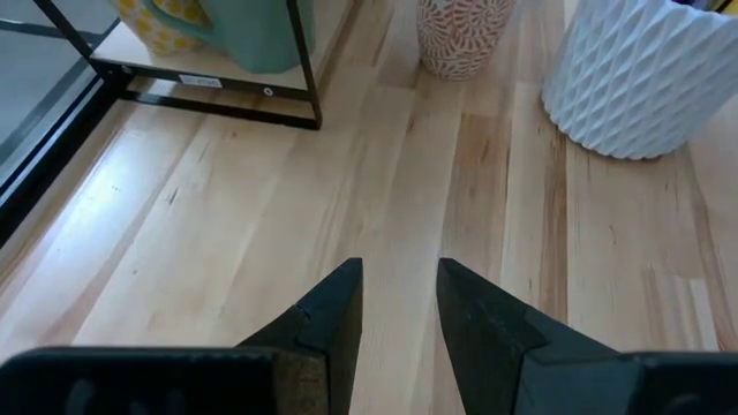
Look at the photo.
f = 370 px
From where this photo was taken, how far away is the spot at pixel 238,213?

About 0.285 metres.

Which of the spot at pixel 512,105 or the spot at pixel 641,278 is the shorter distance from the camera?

The spot at pixel 641,278.

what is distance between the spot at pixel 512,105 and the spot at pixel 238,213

About 0.250 metres.

